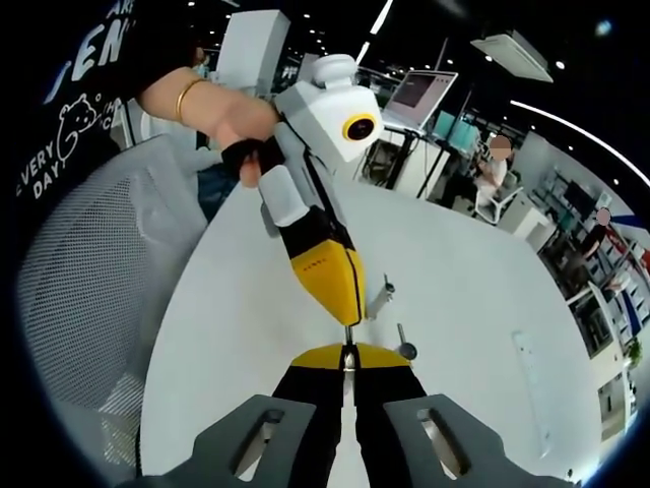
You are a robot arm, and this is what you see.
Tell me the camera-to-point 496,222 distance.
1916 mm

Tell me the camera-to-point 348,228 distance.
391 mm

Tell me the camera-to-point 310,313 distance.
247 mm

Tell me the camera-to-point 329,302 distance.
108 mm

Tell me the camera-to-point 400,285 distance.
321 mm

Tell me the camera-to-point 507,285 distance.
415 mm

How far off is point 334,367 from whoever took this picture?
81 mm

